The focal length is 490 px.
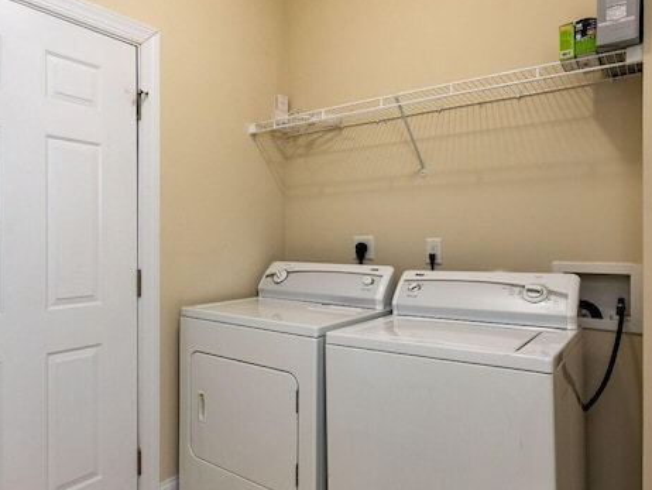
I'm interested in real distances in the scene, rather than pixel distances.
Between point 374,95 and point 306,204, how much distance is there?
65 cm

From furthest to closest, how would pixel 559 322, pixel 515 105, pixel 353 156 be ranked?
pixel 353 156 → pixel 515 105 → pixel 559 322

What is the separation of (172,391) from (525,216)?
1635 millimetres

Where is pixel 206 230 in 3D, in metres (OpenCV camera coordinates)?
(-0.55, -0.06, 2.23)

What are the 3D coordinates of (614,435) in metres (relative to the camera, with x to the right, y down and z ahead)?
(1.04, 0.69, 1.84)

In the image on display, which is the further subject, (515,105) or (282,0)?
(282,0)

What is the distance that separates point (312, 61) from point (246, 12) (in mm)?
411

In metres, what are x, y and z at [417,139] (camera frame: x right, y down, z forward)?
(0.40, -0.48, 2.28)

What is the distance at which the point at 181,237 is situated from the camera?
2.11 meters

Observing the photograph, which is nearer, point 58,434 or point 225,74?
point 58,434

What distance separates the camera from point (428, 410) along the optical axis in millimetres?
1374

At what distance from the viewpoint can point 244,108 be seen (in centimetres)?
246

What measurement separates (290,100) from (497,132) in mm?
1143

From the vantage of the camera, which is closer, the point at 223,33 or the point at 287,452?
the point at 287,452

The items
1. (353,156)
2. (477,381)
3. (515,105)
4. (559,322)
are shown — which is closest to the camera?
(477,381)

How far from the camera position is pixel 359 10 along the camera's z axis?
8.07 ft

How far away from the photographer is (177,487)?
6.78 feet

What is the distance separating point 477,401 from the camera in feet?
4.29

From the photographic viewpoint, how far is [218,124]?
2301mm

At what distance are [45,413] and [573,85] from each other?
2.25 m

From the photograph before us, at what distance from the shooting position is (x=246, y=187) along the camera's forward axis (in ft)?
8.07

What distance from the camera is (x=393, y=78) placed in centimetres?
233

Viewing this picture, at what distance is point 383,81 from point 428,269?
2.98 ft
